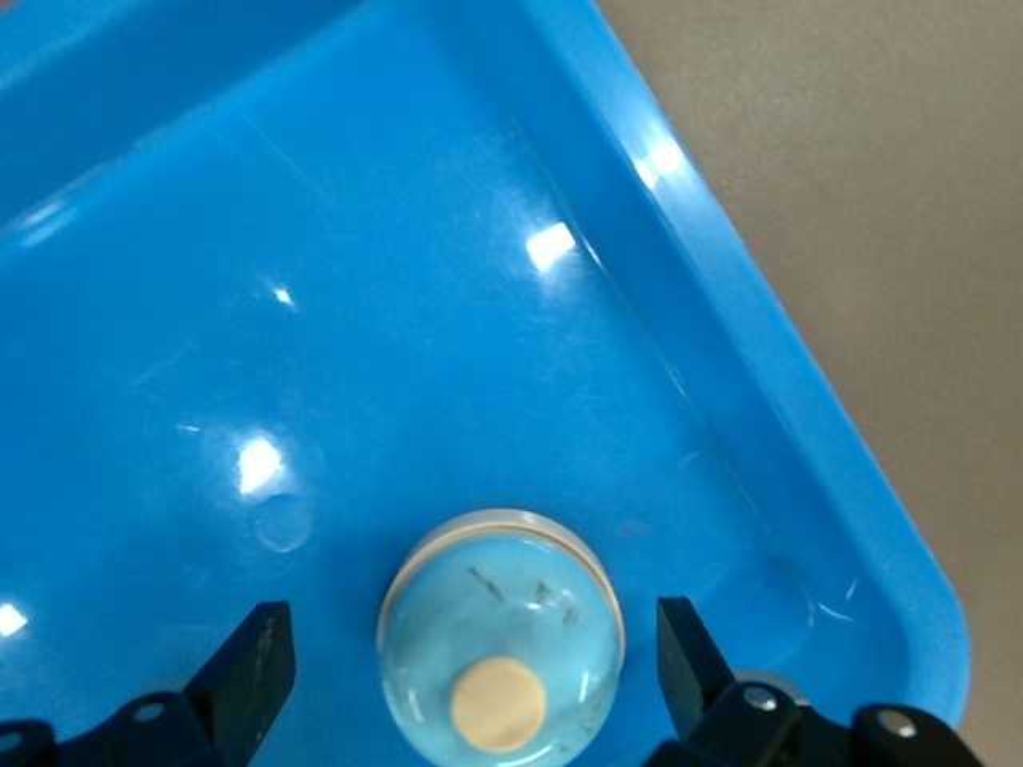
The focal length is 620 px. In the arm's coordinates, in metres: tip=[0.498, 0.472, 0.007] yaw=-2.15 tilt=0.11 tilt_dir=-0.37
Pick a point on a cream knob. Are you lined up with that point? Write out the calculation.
Cream knob: pixel (499, 707)
Where the gripper would land: (474, 611)
Error right in the image ~ 0.007 m
Error up in the image ~ -0.011 m
Image right, in the arm's axes = (cos(yaw), sin(yaw)) = (cos(-2.15), sin(-2.15)) = (-0.547, -0.837)
Image up, in the arm's axes = (-sin(yaw), cos(yaw)) = (0.837, -0.547)
Move = error right * image right + error up * image up = 0.007 * (-0.547, -0.837) + (-0.011) * (0.837, -0.547) = (-0.013, 0.000) m
Goal = tip + move = (0.498, 0.472) + (-0.013, 0.000) = (0.485, 0.472) m
Length of the move = sqrt((-0.013)**2 + 0.000**2) = 0.013 m
Lined up (within 0.02 m)? 0.013 < 0.02, so yes
